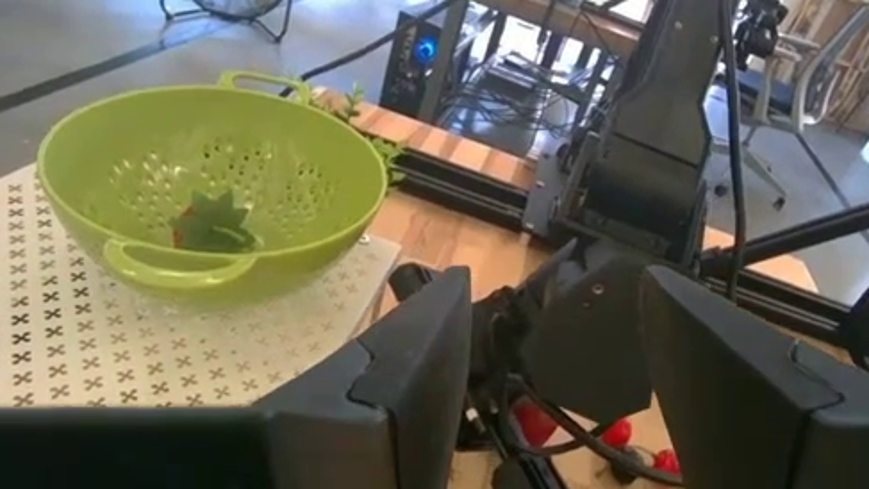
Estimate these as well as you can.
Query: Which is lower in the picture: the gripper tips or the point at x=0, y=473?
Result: The point at x=0, y=473 is lower in the picture.
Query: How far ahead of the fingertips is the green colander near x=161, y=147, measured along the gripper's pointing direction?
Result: Close to 20.7cm.
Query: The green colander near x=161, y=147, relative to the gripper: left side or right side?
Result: Left, judging by the image.
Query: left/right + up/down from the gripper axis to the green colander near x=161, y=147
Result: Go 20.4cm to the left and 2.9cm down.
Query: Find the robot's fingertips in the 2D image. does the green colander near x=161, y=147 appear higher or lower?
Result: The green colander near x=161, y=147 is higher in the 2D image.
